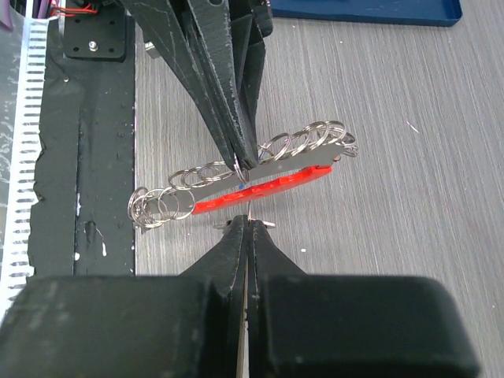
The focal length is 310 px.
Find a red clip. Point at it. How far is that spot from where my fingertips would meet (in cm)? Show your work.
Where the fingertips would meet: pixel (247, 225), depth ≈ 14.9 cm
Red clip: pixel (310, 173), depth ≈ 18.4 cm
Forward = object depth − fingertip depth = 18.4 − 14.9 = 3.5 cm
Right of the fingertips ≈ 3.7 cm
Down from the fingertips ≈ -2.7 cm
Total distance = √(forward² + right² + down²) = √(3.5² + 3.7² + (-2.7)²) = 5.8 cm
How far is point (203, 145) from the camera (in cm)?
37.3
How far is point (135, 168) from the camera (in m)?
0.353
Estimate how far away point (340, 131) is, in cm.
16.7
